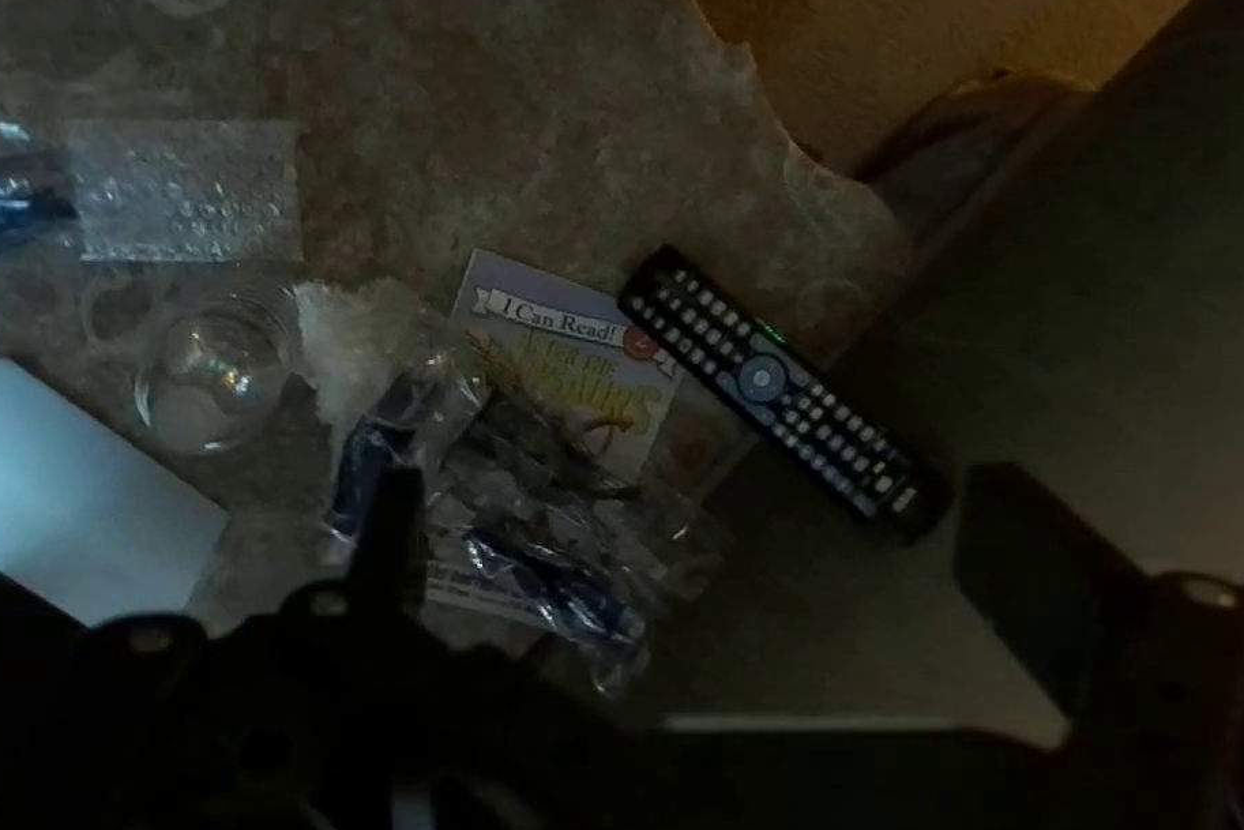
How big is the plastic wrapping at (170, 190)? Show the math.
Actual size ~ 12.7 cm
Edge pixels: (75, 190), (296, 190)
Size in pixels = 296 - 75 = 221 px
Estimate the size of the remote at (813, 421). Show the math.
Actual size ~ 21.3 cm
Edge pixels: (639, 269), (932, 526)
Size in pixels = sqrt((932 - 639)**2 + (526 - 269)**2) = 390 px
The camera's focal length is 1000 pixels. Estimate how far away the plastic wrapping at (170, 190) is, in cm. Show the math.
Depth = focal length * actual size / size in pixels = 1000 * 12.7 / 221 = 57.5 cm
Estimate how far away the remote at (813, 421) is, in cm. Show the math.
Depth = focal length * actual size / size in pixels = 1000 * 21.3 / 390 = 54.6 cm
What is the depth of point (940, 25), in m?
1.134
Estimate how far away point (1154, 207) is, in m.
0.526
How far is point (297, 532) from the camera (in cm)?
65.5
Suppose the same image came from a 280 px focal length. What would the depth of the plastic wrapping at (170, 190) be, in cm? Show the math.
Depth = focal length * actual size / size in pixels = 280 * 12.7 / 221 = 16.1 cm
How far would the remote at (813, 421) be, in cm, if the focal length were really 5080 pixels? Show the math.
Depth = focal length * actual size / size in pixels = 5080 * 21.3 / 390 = 277.4 cm
